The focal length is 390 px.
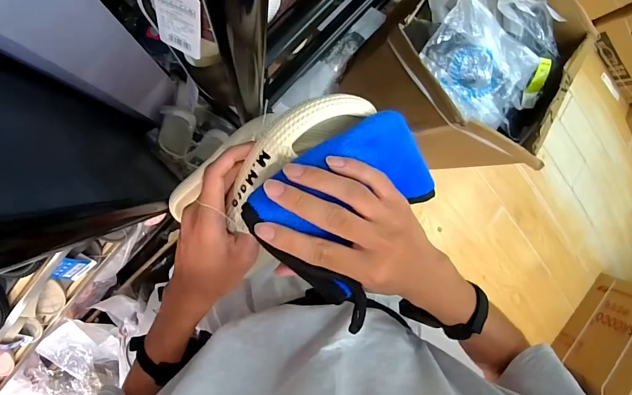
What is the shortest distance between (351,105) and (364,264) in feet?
0.424

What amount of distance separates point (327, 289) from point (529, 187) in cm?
182.4

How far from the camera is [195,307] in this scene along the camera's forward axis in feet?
1.134

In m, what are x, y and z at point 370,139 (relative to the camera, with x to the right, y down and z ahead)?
(0.043, -0.044, 0.297)

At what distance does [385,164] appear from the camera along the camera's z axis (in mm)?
302

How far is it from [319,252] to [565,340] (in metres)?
2.241

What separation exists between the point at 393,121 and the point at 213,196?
162 mm

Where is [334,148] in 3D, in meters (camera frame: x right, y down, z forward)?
(0.014, -0.037, 0.295)

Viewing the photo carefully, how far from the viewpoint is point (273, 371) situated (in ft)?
1.075

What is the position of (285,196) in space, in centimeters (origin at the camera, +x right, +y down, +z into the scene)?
(-2.2, -0.1, 27.7)

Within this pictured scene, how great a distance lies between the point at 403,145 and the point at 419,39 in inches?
27.76

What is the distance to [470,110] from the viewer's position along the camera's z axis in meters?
0.882

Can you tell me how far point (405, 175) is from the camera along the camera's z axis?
312mm

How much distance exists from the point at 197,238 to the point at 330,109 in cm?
15.5

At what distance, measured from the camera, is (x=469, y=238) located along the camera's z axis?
1.680 metres

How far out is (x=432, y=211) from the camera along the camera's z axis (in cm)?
169.3

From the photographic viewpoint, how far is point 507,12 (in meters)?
0.800

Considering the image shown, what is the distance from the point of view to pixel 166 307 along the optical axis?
0.362 metres
